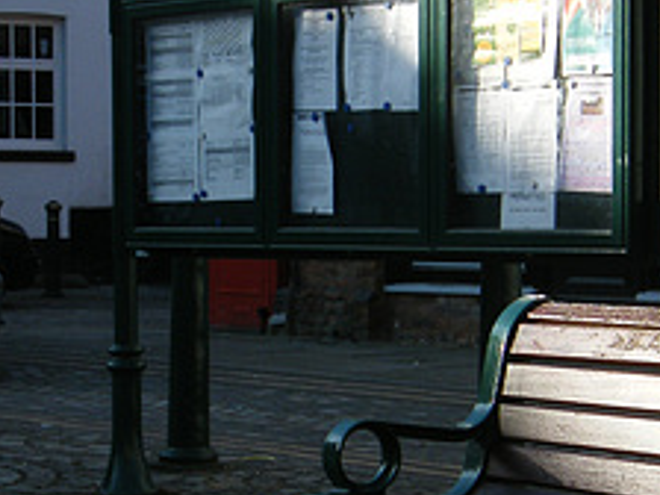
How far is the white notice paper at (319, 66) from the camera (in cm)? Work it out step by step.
Endpoints: (316, 8), (315, 111)
Actual size: about 39.1 cm
Size in pixels = sqrt((316 - 315)^2 + (111 - 8)^2) = 103 px
Focal length: about 2040 px
Depth = focal length * actual size / size in pixels = 2040 * 39.1 / 103 = 774.4 cm
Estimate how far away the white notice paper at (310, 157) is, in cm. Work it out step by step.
Endpoints: (312, 111), (312, 215)
Actual size: about 39.5 cm
Size in pixels = 215 - 111 = 104 px
Depth = focal length * actual size / size in pixels = 2040 * 39.5 / 104 = 774.8 cm
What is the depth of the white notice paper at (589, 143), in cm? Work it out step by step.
Endpoints: (588, 76), (586, 193)
Actual size: about 37.5 cm
Size in pixels = sqrt((588 - 586)^2 + (193 - 76)^2) = 117 px
Depth = focal length * actual size / size in pixels = 2040 * 37.5 / 117 = 653.8 cm
